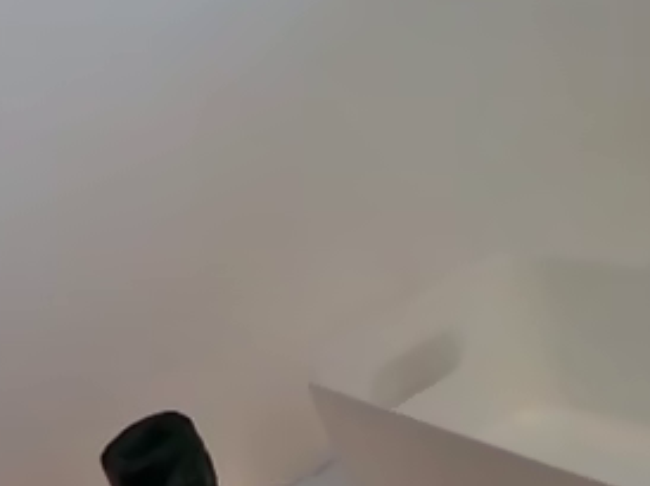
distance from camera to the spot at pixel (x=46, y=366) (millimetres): 515
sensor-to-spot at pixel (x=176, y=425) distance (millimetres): 400
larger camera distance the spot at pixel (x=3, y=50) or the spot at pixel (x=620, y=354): spot at pixel (x=620, y=354)
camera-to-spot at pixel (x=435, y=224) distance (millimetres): 708
